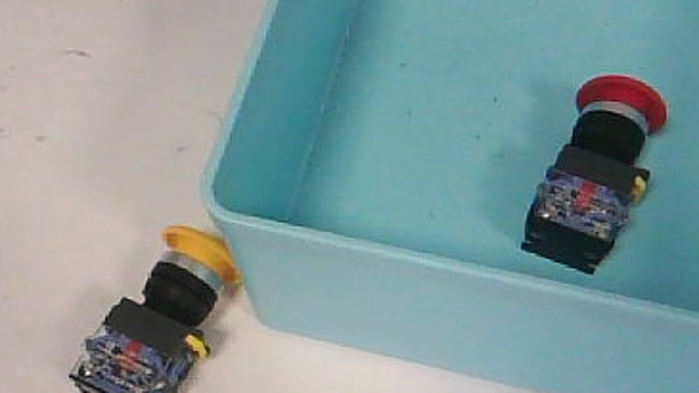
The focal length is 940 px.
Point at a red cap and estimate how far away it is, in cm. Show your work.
Pixel: (611, 87)
Edge pixels: (582, 85), (668, 113)
Size in the image = sqrt((668 - 582)**2 + (113 - 85)**2) = 90 px
True size ~ 3.8 cm
Depth = focal length * true size / size in the image = 940 * 3.8 / 90 = 39.7 cm
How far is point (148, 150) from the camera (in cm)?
44.4
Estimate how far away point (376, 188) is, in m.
0.429
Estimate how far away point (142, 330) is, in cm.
37.1
